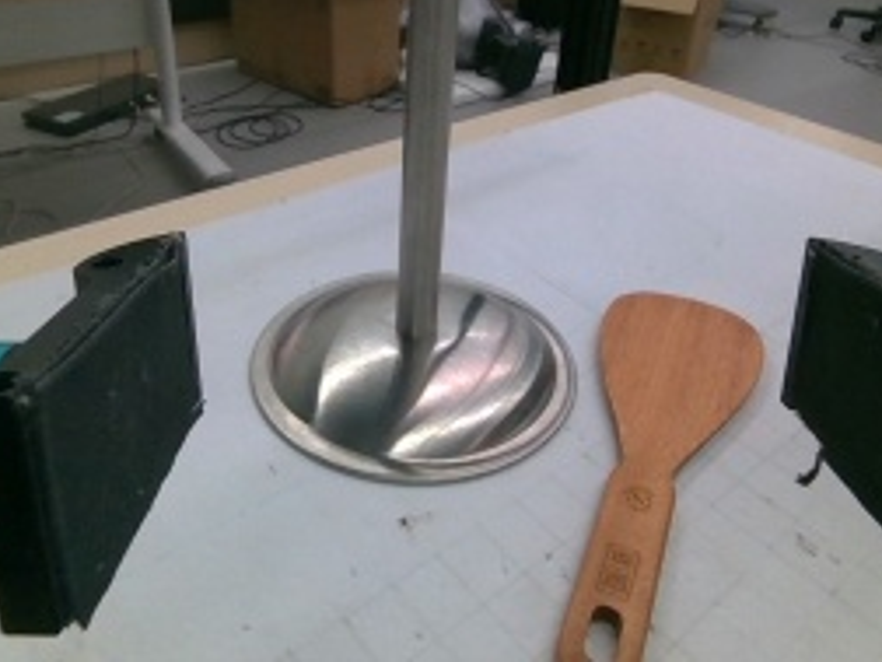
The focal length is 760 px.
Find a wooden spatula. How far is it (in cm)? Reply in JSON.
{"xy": [680, 352], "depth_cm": 35.4}
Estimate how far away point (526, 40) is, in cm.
233.9
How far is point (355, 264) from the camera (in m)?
0.424
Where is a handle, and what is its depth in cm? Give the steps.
Location: (621, 572)
Endpoints: (587, 558), (659, 573)
Span in the image = sqrt((659 - 587)**2 + (573 - 558)**2) = 74 px
Real span ~ 2.4 cm
Depth = focal length * real span / span in the image = 760 * 2.4 / 74 = 24.6 cm
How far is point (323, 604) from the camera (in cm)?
24.6
